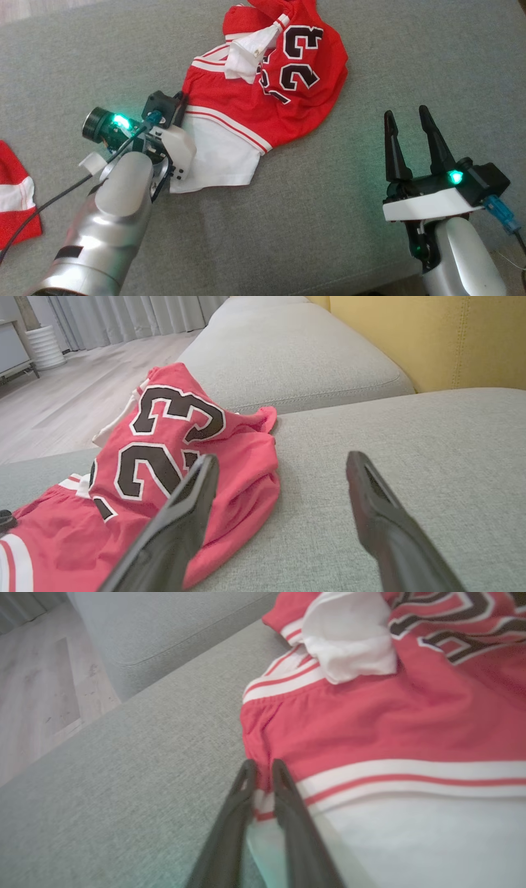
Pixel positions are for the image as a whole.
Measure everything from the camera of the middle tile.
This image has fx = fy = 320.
- For this image, determine the depth of the garment at (149, 483).
1) 21 centimeters 2) 53 centimeters 3) 34 centimeters
- 1
- Of the spot at (228, 317) and the spot at (200, 516), which lies nearer to the camera?
1) the spot at (200, 516) 2) the spot at (228, 317)
- 1
- Check if the spot at (345, 336) is closer to camera than the spot at (52, 535).
1) No 2) Yes
- 1
- If I'm looking through this camera, how far away is the spot at (292, 345)?
1) 37 centimeters 2) 72 centimeters 3) 140 centimeters
- 2
- Need depth of the spot at (38, 582) from the camera.
1) 70 centimeters 2) 131 centimeters 3) 38 centimeters 4) 20 centimeters
- 4
- Checking: how far is the spot at (426, 324) from my camera right now?
1) 91 centimeters 2) 53 centimeters
- 2
